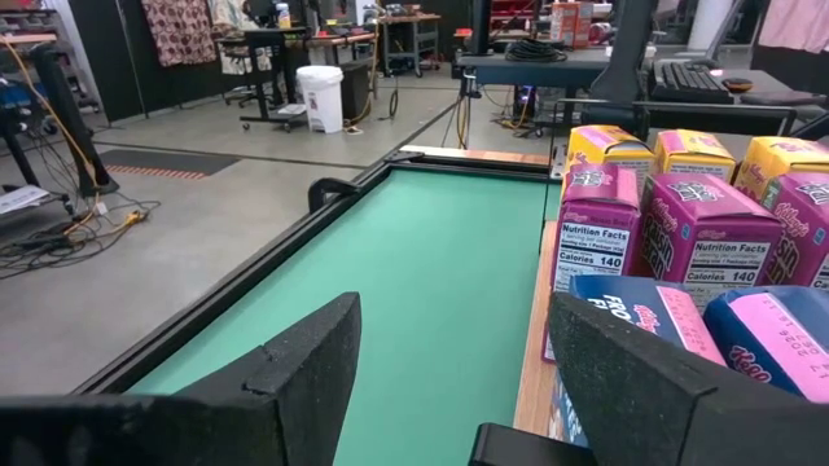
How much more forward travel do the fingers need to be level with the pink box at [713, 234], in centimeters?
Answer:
roughly 9.8 cm
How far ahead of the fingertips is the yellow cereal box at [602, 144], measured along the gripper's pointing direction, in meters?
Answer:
roughly 0.212 m
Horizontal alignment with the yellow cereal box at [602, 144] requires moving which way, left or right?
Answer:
right
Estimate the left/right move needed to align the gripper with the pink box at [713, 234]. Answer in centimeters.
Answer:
right by 13.6 cm
